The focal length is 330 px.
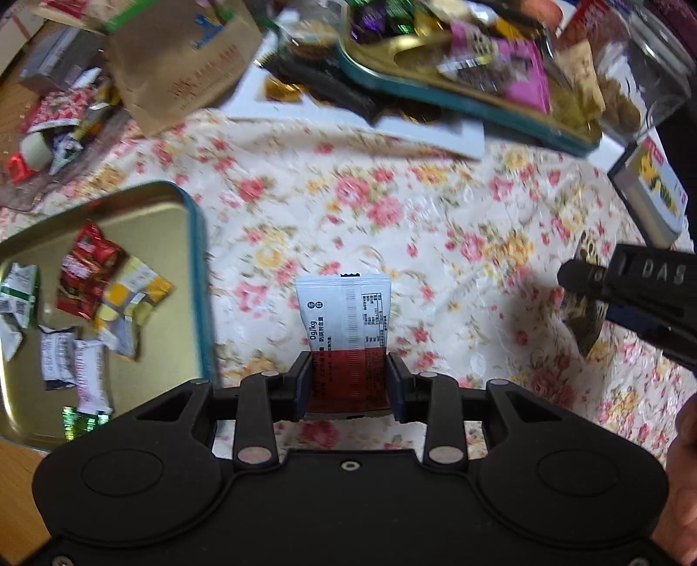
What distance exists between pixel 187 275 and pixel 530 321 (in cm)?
28.3

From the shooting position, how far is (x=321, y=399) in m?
0.153

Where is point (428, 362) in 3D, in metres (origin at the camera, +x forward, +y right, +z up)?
(0.235, 0.057, -0.059)

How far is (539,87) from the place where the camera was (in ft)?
0.777

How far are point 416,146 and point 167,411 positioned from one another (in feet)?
0.846

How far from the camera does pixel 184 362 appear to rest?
221 mm

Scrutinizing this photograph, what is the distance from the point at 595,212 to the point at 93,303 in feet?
1.608

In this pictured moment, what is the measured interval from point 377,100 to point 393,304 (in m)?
0.173

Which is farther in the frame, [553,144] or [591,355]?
[553,144]

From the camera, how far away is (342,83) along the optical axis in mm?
246

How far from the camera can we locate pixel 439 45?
8.87 inches

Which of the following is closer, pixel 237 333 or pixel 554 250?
pixel 237 333

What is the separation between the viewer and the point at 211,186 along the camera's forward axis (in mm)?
251

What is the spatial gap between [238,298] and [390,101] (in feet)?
0.683

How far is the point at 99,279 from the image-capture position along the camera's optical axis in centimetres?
21.4

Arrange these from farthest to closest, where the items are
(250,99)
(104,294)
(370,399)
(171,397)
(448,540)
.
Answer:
(250,99) → (104,294) → (370,399) → (171,397) → (448,540)

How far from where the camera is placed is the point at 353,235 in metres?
0.251

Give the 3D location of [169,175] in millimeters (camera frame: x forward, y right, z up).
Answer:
(248, -164, 97)

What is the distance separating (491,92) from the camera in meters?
0.233

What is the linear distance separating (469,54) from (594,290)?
0.667 ft

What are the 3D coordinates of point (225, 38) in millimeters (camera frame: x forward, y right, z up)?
(224, -120, 231)

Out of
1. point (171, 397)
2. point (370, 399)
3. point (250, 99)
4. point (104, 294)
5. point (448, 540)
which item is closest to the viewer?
point (448, 540)

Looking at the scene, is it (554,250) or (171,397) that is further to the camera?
(554,250)
